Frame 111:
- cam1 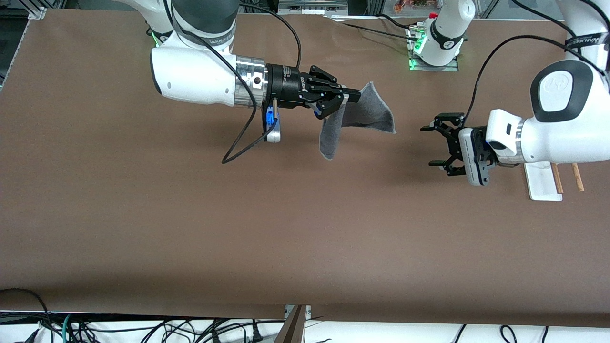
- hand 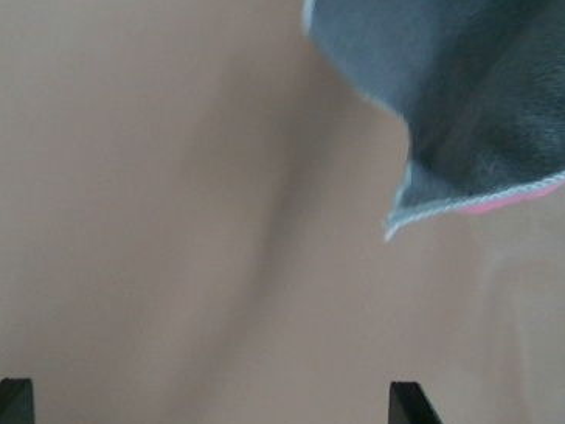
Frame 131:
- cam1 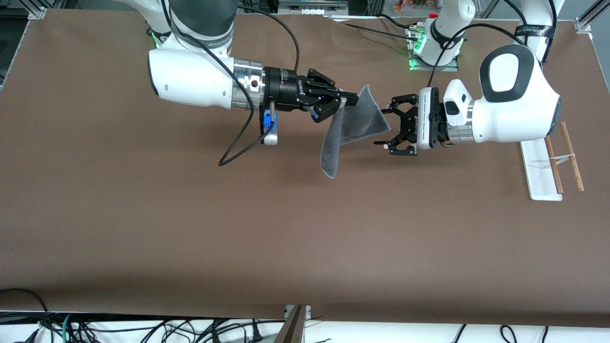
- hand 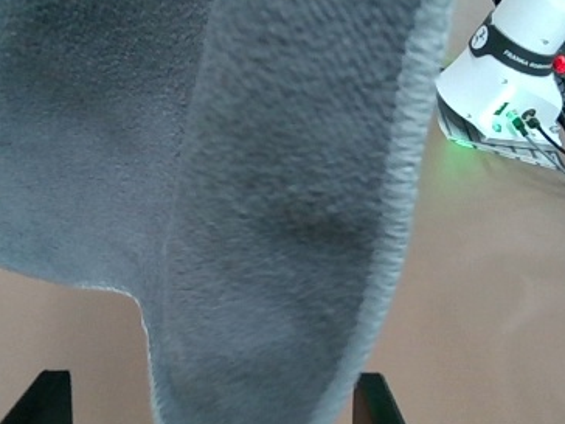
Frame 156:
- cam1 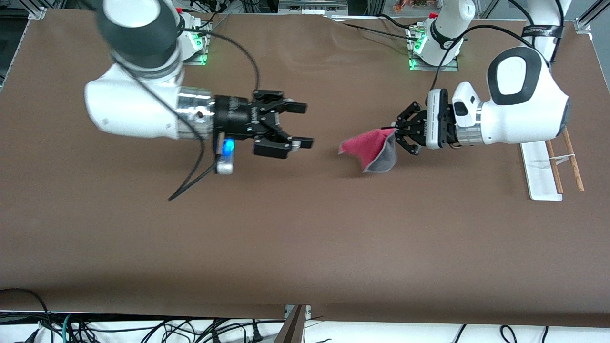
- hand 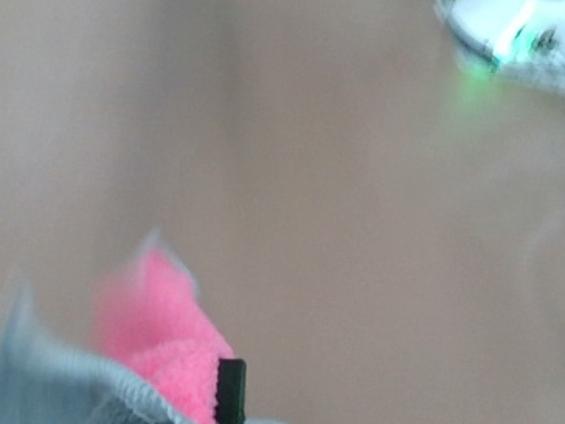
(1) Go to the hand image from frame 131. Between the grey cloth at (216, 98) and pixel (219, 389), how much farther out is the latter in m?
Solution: 0.022m
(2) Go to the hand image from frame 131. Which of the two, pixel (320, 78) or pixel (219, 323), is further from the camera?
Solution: pixel (219, 323)
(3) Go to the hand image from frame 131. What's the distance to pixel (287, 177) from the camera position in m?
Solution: 0.108m
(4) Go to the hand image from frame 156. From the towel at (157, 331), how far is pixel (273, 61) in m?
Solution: 0.647m
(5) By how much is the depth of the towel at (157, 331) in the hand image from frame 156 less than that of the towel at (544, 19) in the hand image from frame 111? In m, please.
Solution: 0.112m
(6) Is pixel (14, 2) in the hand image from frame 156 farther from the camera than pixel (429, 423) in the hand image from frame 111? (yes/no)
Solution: yes
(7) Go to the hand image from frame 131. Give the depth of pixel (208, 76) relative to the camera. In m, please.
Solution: 0.110m
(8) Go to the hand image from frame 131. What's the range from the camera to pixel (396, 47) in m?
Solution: 0.092m
